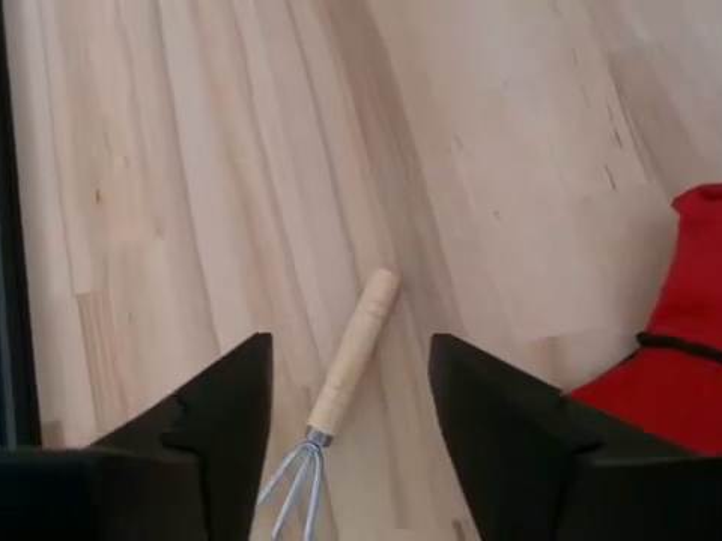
Q1. Is the tool handle at pixel (372,310) located at the right of the gripper, in this picture? Format: JSON
A1. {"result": true}

Q2. How far does the arm still need to advance before the fingertips are even with the tool handle at pixel (372,310)? Measure in millimeters. Roughly is fine. Format: JSON
A2. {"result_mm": 140}

